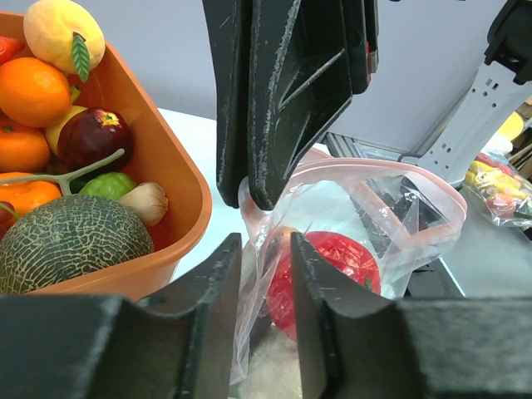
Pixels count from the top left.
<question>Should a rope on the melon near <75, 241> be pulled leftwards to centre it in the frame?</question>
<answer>no</answer>
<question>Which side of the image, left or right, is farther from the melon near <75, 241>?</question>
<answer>right</answer>
